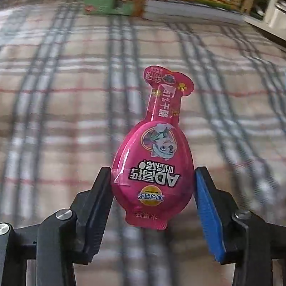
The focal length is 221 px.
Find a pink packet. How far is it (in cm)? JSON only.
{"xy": [154, 158], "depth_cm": 10.9}
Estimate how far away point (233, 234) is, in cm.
6.9
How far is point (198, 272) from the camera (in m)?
0.10
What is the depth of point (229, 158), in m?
0.15
